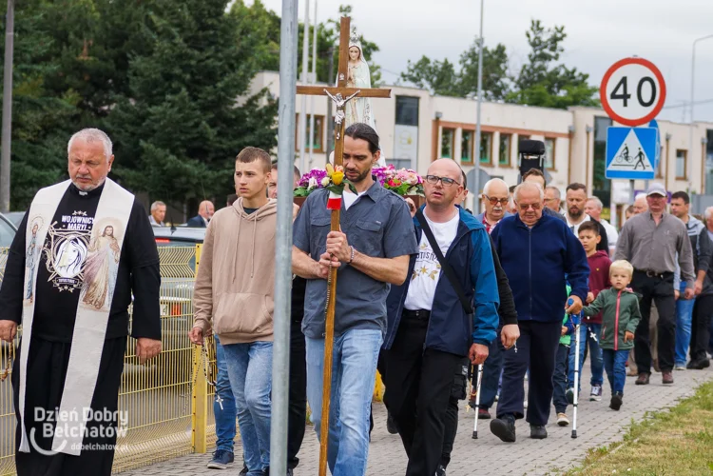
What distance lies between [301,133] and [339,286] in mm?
38335

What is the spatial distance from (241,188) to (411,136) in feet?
193

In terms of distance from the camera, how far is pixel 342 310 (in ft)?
22.2

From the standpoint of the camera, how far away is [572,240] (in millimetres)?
10320

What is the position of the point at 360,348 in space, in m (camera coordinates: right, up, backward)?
(0.02, -0.59, -6.72)

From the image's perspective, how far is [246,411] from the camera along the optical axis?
24.6 feet

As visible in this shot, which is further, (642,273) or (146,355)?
(642,273)

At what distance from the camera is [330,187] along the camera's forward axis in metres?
6.45

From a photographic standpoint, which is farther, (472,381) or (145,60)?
(145,60)

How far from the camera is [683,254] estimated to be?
1536 cm

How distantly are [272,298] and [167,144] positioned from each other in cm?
4128

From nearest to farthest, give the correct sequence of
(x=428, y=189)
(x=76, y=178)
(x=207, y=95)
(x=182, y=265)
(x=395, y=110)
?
(x=76, y=178) → (x=428, y=189) → (x=182, y=265) → (x=207, y=95) → (x=395, y=110)

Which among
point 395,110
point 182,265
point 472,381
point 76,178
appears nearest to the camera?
point 76,178

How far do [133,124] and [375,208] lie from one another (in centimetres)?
4338

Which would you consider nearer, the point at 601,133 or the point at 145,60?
the point at 145,60

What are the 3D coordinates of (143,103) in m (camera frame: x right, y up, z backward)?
(-8.18, 5.15, -48.50)

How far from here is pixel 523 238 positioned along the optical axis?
407 inches

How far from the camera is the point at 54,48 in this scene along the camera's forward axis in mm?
52625

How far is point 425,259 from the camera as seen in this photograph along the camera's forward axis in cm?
768

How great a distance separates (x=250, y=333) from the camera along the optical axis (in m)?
7.26

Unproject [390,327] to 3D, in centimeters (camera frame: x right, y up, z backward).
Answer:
(20, -53, -757)

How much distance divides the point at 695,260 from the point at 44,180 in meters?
33.5

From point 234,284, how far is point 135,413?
1.70 metres
